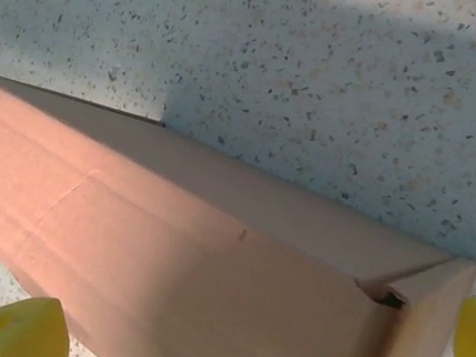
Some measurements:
Q1. Relative move from jaws to the box at (254,304)?
A1. Estimate: 0.1 cm to the left, 0.4 cm up and 0.0 cm forward.

